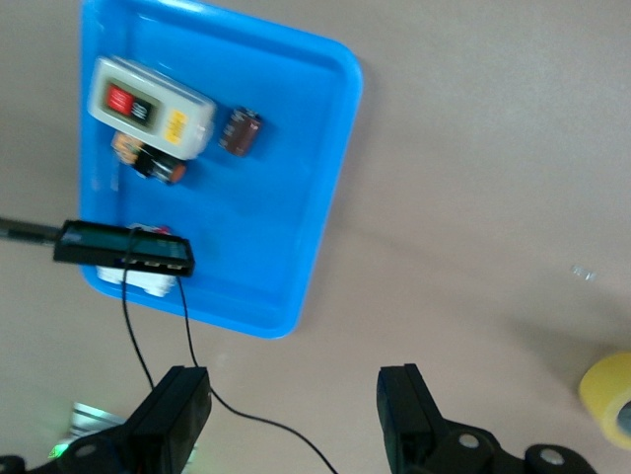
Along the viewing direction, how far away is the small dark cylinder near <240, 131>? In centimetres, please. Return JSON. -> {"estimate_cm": 37.1}
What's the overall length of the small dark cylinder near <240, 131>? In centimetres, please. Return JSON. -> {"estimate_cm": 4.5}
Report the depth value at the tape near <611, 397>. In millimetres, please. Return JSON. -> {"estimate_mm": 436}
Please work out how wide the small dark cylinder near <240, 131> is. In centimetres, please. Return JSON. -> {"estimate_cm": 2.9}
